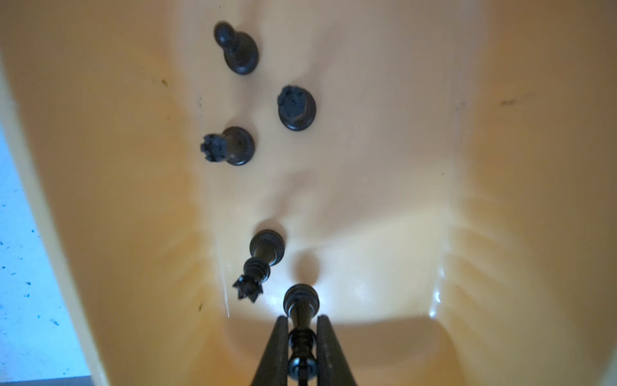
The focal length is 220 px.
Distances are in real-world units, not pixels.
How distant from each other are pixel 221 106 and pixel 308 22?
0.176 feet

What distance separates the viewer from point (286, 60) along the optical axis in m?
0.10

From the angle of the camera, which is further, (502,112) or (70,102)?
(502,112)

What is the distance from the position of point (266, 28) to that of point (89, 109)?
2.92 inches

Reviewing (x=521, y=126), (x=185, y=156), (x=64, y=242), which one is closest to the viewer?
(x=64, y=242)

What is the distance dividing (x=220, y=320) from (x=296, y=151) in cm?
10.7

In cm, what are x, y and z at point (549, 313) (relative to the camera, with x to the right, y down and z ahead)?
(8.7, 3.6, 7.6)

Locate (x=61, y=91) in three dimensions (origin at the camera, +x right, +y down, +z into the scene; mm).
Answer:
(-66, -29, 59)

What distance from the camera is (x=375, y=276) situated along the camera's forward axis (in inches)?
5.02

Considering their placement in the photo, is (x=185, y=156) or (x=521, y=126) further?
(x=185, y=156)

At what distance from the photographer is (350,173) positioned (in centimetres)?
11.3

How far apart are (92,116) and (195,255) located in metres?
0.07

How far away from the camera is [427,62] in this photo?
9.8cm

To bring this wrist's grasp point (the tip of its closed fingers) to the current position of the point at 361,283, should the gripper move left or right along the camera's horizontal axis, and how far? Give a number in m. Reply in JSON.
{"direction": "right", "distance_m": 0.036}

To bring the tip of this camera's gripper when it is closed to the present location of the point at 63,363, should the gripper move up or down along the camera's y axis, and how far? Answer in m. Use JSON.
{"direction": "down", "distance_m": 0.063}

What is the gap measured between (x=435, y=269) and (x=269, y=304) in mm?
100

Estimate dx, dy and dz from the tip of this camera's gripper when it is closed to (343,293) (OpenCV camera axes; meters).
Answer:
(0.026, 0.001, 0.037)

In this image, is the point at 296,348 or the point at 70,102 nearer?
the point at 70,102

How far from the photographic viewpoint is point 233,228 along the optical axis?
0.12m

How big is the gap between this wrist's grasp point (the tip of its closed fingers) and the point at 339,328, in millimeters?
56

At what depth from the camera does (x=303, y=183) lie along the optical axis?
0.12 m

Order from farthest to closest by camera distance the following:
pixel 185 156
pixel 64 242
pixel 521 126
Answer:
pixel 185 156, pixel 521 126, pixel 64 242

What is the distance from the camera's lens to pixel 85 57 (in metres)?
0.07

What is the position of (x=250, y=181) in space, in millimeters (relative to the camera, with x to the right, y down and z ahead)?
(-28, -11, 116)

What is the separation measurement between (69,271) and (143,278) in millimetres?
24

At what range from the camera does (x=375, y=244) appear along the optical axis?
0.12 meters

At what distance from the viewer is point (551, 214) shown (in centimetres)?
7.4
